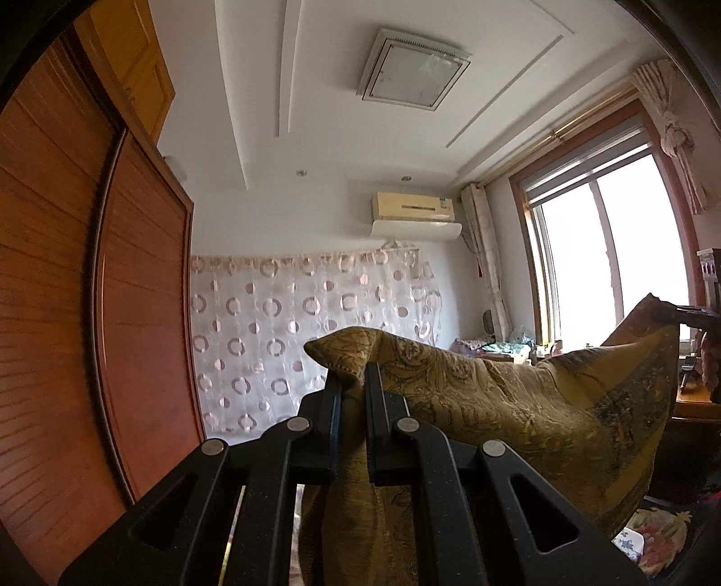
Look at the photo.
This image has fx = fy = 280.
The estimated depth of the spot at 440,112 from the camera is 137.8 centimetres.
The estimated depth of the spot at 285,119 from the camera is 139.6 centimetres.
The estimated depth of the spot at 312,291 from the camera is 211.0 centimetres.
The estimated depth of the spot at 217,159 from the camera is 163.4 centimetres.
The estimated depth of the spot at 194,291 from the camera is 189.1 centimetres.
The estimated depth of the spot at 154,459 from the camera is 57.9 centimetres.
